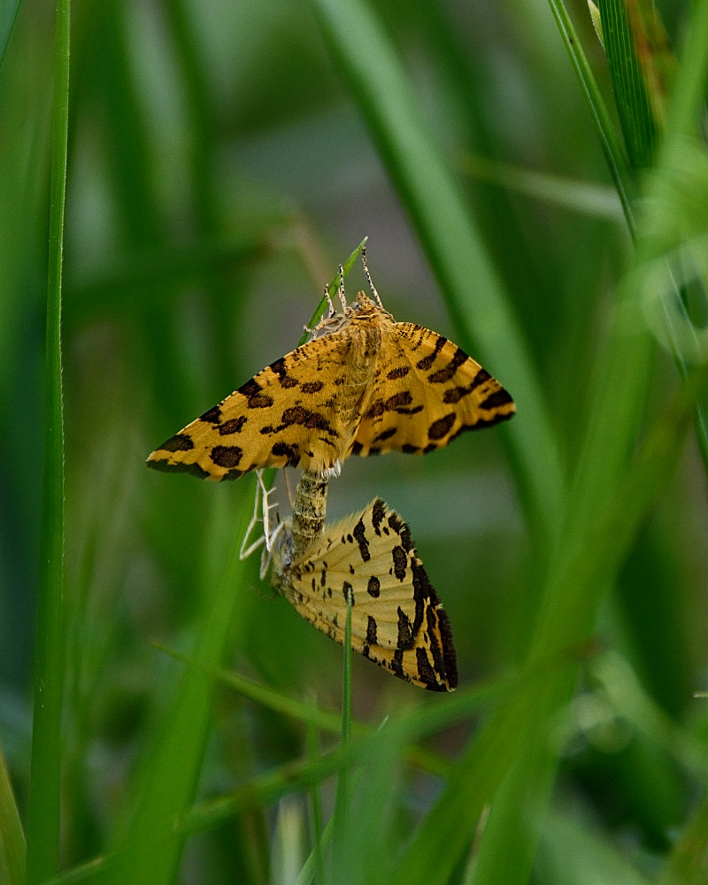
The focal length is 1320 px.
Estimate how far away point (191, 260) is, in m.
0.17
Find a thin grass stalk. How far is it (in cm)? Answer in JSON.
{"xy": [345, 742], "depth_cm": 10.1}
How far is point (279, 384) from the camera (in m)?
0.13
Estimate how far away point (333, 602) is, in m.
0.14
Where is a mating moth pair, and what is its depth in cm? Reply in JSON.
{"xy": [331, 427], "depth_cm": 14.0}
